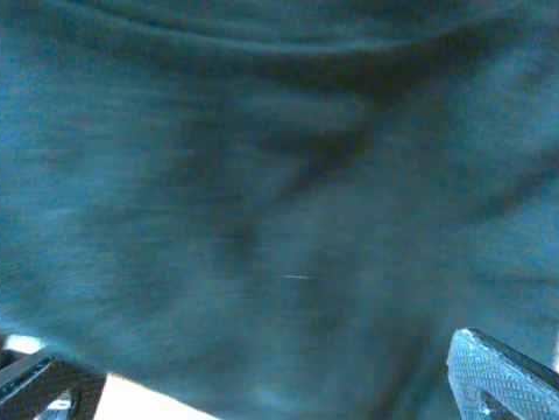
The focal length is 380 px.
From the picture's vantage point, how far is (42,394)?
0.070m

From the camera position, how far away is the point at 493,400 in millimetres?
79

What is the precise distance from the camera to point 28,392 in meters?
0.067

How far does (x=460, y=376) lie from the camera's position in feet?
0.298

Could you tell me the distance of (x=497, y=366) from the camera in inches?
2.96

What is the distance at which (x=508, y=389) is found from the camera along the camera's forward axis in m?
0.072

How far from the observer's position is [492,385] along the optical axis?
78 millimetres
